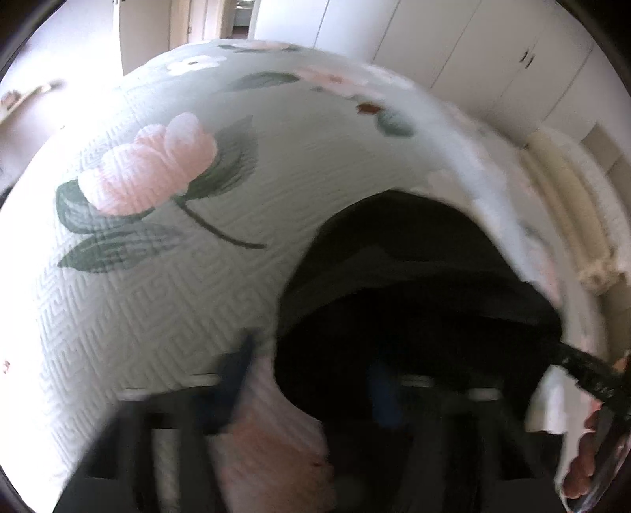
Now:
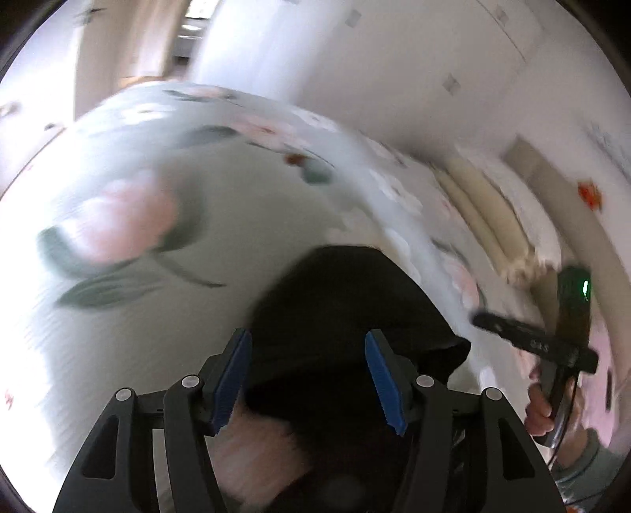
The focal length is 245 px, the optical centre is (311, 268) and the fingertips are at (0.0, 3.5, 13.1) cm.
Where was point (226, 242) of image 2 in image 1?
[276, 190]
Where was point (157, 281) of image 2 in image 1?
[177, 237]
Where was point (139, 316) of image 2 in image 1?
[147, 280]
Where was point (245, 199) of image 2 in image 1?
[305, 143]
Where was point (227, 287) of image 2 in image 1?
[267, 247]
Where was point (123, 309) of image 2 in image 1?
[130, 270]
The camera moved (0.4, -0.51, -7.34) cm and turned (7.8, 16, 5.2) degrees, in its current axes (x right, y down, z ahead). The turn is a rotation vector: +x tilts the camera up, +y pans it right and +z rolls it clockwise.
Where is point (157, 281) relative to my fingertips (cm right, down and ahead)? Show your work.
Match in image 1: (177, 237)
Lens distortion: too large to triangulate
Depth ~ 20.5 cm
Right of the camera ~ -15.1 cm
Down from the camera ~ 1.3 cm
Offset = (right, down, depth) - fingertips = (-15.1, 1.3, 20.5) - (0.0, 3.5, 13.1) = (-15.1, -2.2, 7.4) cm
Would closing now pinch that exact spot? no
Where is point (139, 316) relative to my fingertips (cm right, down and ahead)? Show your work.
Match in image 1: (147, 280)
Lens distortion: significant, but it mostly cancels in the depth
Without the rotation = (147, 280) rotated by (-7.8, -16, -5.2) degrees = (19, 346)
Shift in x = 19 - 139 = -120 px
Pixels from centre = 19 - 311 = -292 px
Depth = (focal length * move right - pixels from centre * move ahead) / shift = (245 * 0.4 - (-292) * (-7.34)) / (-120) = (98 - 2143.28) / (-120) = -2045.28 / (-120) = 17.0 cm
Right of the camera ~ -14.8 cm
Down from the camera ~ 4.1 cm
Offset = (right, down, depth) - fingertips = (-14.8, 4.1, 17.0) - (0.0, 3.5, 13.1) = (-14.8, 0.6, 3.9) cm
Would closing now pinch that exact spot? no
